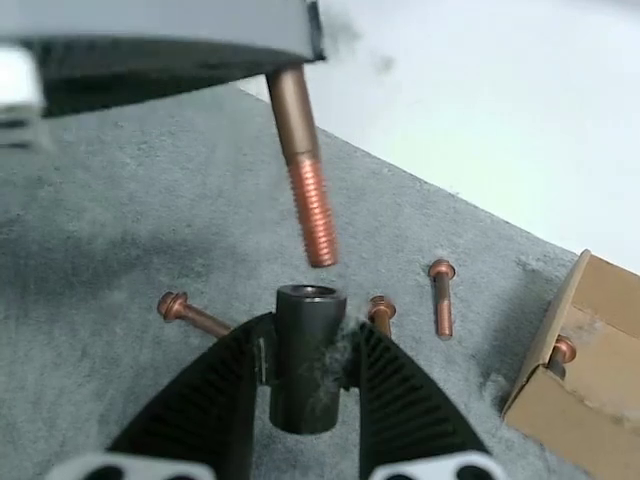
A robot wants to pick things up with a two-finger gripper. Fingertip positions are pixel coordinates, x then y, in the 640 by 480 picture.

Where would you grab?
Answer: [[419, 297], [463, 306]]

